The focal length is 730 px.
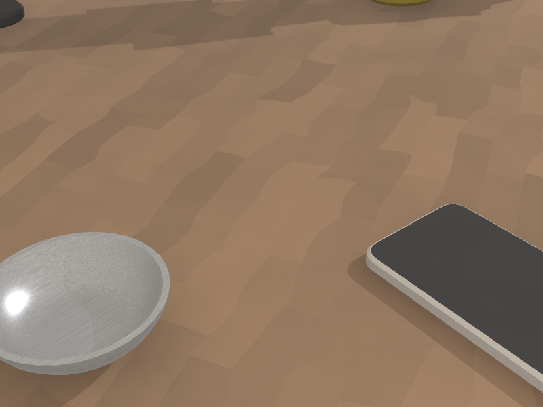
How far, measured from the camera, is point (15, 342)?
0.307 meters

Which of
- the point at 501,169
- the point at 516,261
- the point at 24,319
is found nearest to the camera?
the point at 24,319

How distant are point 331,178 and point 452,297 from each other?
0.120 meters

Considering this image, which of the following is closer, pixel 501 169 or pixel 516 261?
pixel 516 261

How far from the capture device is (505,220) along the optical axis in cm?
38.1

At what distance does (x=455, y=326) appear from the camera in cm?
31.4

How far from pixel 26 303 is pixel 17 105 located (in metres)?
0.217

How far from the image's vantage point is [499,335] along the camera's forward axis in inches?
11.92

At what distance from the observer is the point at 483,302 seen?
31.9 cm

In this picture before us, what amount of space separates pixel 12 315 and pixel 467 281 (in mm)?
203

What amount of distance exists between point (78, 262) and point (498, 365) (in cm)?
19.2

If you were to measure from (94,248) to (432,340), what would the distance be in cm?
15.9

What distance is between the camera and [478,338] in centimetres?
30.5

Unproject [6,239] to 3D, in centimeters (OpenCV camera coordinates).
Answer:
(-13.7, 1.9, 37.7)

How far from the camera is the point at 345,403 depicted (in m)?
0.286

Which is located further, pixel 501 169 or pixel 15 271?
pixel 501 169

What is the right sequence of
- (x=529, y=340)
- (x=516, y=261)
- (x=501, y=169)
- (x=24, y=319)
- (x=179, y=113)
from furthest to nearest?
(x=179, y=113) > (x=501, y=169) > (x=516, y=261) > (x=24, y=319) > (x=529, y=340)

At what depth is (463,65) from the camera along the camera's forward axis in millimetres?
537

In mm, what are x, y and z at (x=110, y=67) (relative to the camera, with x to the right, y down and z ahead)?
(-121, -103, 548)

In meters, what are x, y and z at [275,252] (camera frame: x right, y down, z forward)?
(0.002, 0.024, 0.364)

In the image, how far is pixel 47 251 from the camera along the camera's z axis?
1.100 feet

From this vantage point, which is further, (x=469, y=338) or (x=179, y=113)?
(x=179, y=113)

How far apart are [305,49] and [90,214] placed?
0.249m
